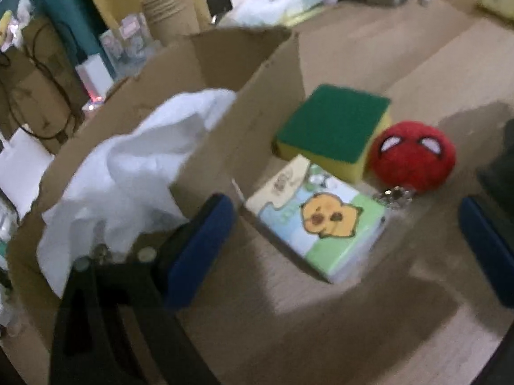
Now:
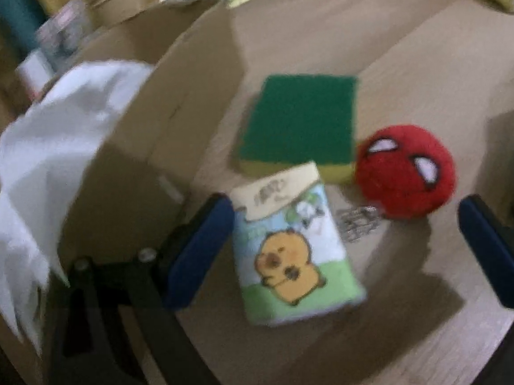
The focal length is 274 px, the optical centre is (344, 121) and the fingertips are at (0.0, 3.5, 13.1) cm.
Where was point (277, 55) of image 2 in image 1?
[319, 74]
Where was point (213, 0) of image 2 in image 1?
[283, 32]
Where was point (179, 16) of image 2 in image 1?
[248, 41]
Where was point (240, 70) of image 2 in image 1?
[302, 91]
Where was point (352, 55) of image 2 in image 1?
[384, 74]
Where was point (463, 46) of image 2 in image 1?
[481, 64]
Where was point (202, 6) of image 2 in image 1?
[272, 35]
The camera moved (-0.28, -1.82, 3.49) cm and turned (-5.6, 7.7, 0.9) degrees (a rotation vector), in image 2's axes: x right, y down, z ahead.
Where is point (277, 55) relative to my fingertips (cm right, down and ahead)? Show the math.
In image 1: (319, 74)
Lens distortion: too large to triangulate
Depth ~ 22.1 cm
Right of the camera ~ -5.6 cm
Down from the camera ~ -5.5 cm
From the fingertips = (right, down, depth) - fingertips = (-5.6, -5.5, 22.1) - (0.0, 3.5, 13.1) = (-5.6, -9.0, 9.0) cm
Would the fingertips close on that exact spot? no
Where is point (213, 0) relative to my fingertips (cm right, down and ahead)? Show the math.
In image 1: (283, 32)
Lens distortion: too large to triangulate
Depth ~ 14.4 cm
Right of the camera ~ -8.1 cm
Down from the camera ~ -7.5 cm
From the fingertips = (right, down, depth) - fingertips = (-8.1, -7.5, 14.4) - (0.0, 3.5, 13.1) = (-8.1, -11.0, 1.3) cm
Would the fingertips close on that exact spot? no
